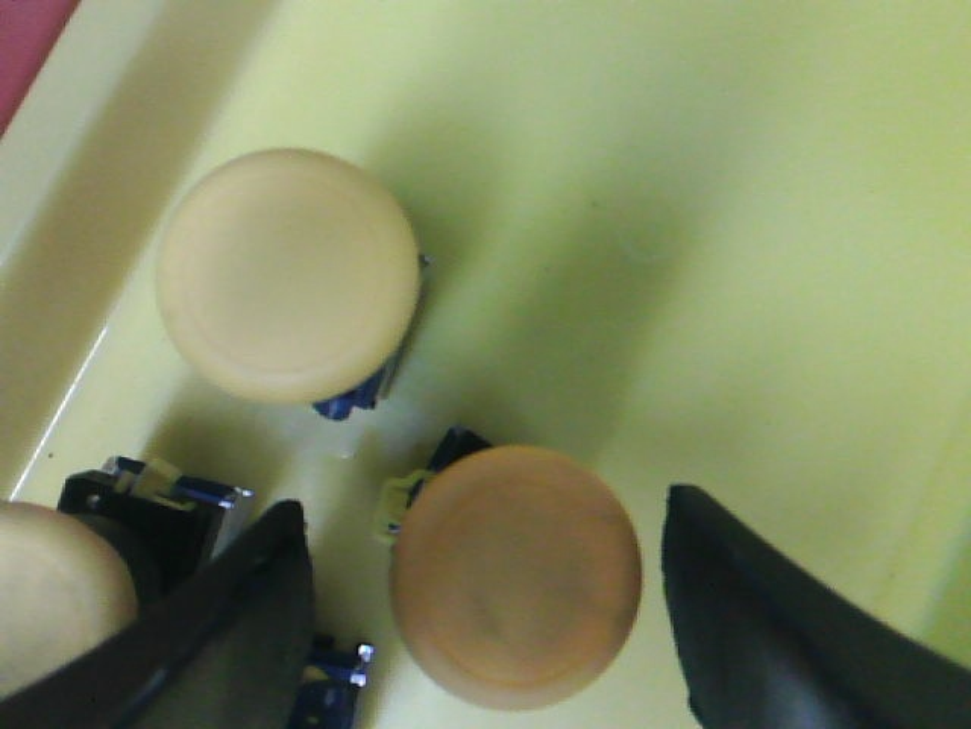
**Question:** the yellow button at (289, 261) relative to the jaws, all three axes please
A: 3 centimeters to the left, 4 centimeters up, 1 centimeter forward
B: 3 centimeters to the right, 4 centimeters up, 1 centimeter forward
C: 3 centimeters to the left, 4 centimeters down, 1 centimeter forward
D: 3 centimeters to the right, 4 centimeters down, 1 centimeter forward
**Answer:** A

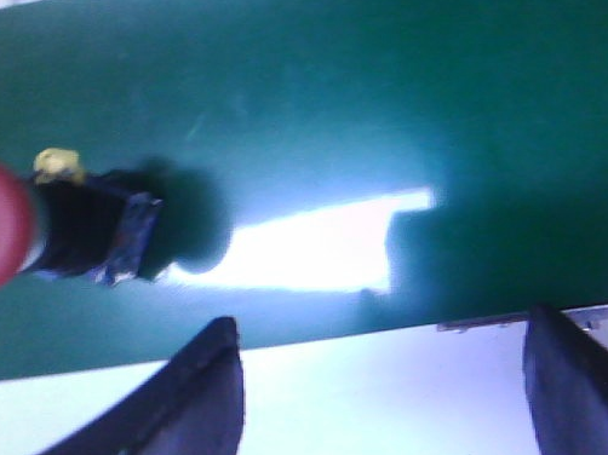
**Question:** the red-capped button relative to the jaws, all three axes please
A: 10 centimeters to the left, 1 centimeter up, 5 centimeters forward
B: 10 centimeters to the right, 1 centimeter up, 5 centimeters forward
**Answer:** A

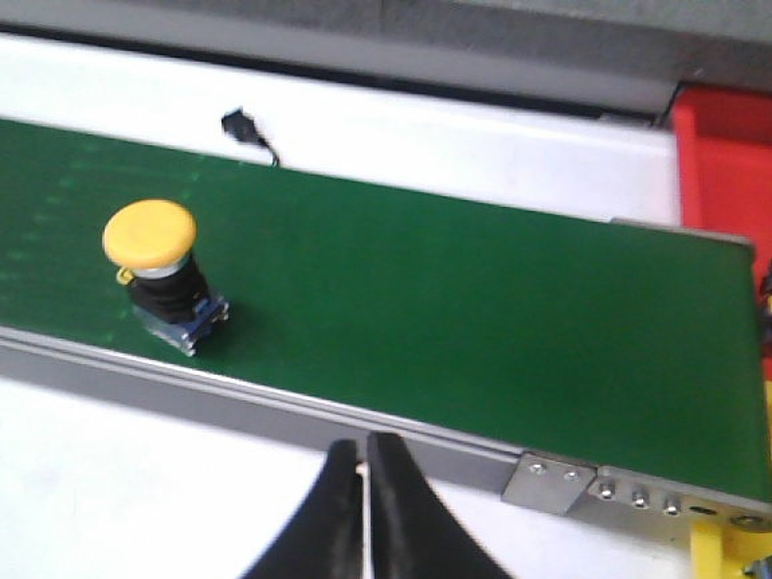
**Question:** the yellow button at (151, 234) relative to the jaws, all three axes please
A: 9 centimeters to the left, 0 centimeters up, 16 centimeters forward
B: 9 centimeters to the right, 0 centimeters up, 16 centimeters forward
**Answer:** A

